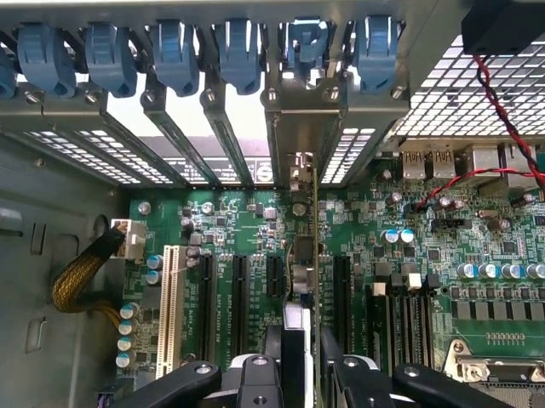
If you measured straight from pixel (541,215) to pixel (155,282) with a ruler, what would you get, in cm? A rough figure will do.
24 centimetres
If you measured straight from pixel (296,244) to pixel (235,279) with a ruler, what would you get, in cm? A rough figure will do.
7 centimetres
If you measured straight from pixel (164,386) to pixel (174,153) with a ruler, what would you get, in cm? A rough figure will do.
10 centimetres
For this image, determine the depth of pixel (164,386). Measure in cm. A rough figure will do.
9 centimetres
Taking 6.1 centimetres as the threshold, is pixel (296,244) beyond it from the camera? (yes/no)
Yes
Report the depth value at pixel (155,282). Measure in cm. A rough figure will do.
20 centimetres
